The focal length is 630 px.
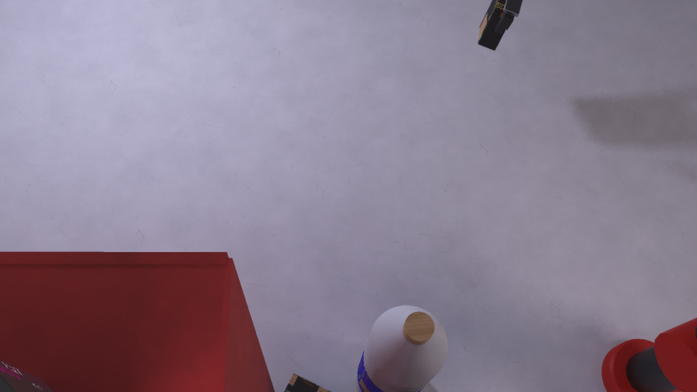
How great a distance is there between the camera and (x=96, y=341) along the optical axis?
1.200 feet

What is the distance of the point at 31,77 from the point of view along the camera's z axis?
3.609 feet

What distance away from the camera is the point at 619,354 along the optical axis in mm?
909

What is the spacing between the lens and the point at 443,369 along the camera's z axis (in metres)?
0.920

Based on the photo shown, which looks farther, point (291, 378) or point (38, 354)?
point (291, 378)

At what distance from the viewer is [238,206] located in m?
1.015

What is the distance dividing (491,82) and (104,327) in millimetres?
921

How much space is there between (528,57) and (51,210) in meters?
0.869

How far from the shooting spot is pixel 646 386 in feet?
2.822

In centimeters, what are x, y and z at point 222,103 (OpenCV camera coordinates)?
(-21.8, -16.1, 109.9)

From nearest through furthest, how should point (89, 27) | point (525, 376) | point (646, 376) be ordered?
1. point (646, 376)
2. point (525, 376)
3. point (89, 27)

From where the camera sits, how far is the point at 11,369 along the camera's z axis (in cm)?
31.0

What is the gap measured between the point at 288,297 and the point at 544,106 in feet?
1.868

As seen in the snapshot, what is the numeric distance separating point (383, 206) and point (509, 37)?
0.434 metres

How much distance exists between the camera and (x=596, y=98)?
1.147m

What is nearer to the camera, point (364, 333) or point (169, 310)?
point (169, 310)

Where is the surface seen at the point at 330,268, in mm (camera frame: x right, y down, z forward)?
(-28, 112, 978)
